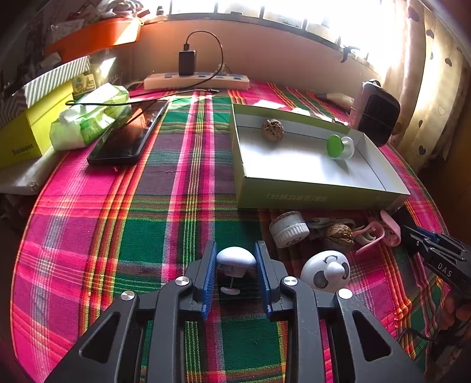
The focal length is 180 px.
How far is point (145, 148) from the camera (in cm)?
19.1
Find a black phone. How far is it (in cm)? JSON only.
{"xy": [129, 135], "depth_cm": 18.9}
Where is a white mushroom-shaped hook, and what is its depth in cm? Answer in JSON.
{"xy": [235, 261], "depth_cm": 10.5}
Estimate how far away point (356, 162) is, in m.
0.240
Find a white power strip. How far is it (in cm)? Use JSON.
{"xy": [196, 79], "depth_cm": 33.7}
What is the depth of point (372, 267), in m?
0.131
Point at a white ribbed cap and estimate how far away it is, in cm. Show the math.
Pixel: (288, 228)
Edge pixels: (272, 237), (304, 221)
Apparent size = sqrt((304 - 272)^2 + (237 - 221)^2) = 36 px
True size ≈ 2.5 cm
Distance = focal length * true size / apparent size = 180 * 2.5 / 36 = 12.5 cm
